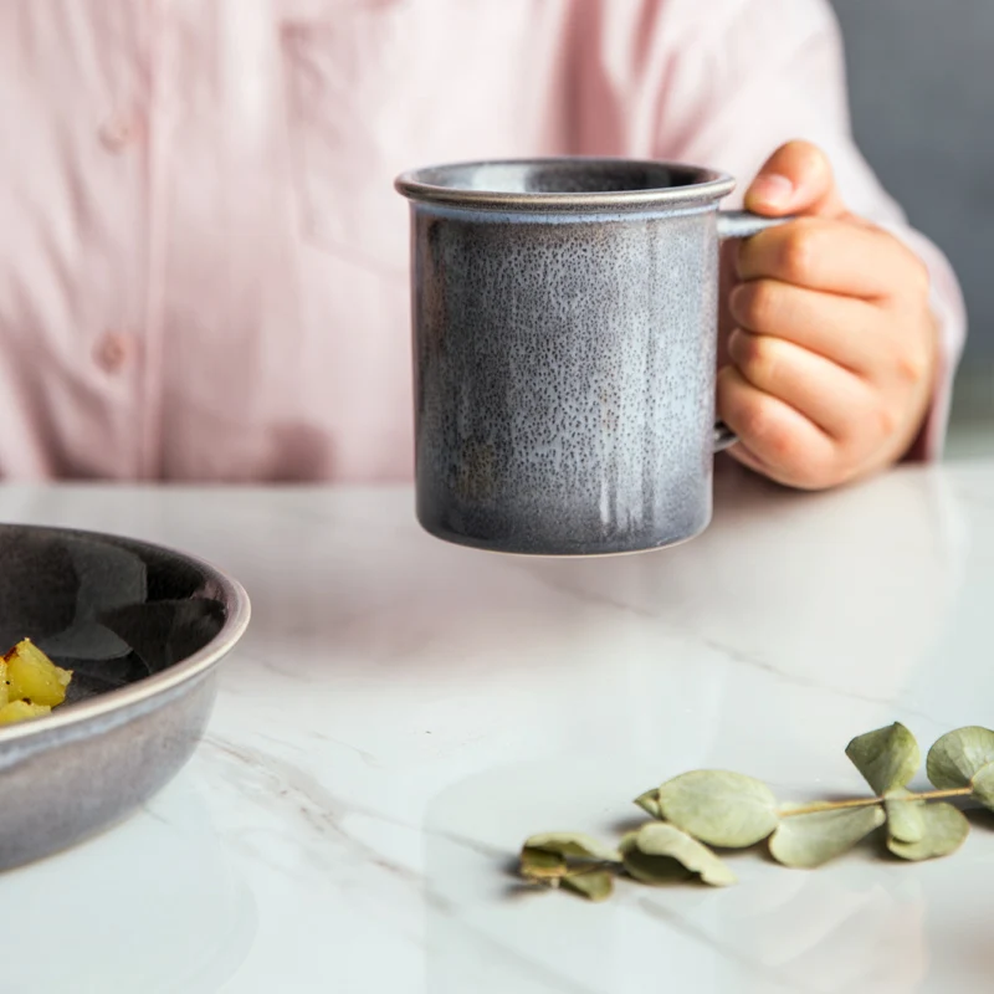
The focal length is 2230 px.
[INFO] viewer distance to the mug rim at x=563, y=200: 521 millimetres
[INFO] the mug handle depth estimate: 584 millimetres
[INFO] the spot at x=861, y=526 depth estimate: 726 millimetres
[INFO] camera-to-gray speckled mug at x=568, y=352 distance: 535 millimetres
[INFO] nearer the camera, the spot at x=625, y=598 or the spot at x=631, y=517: the spot at x=631, y=517
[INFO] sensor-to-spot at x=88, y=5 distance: 840 millimetres
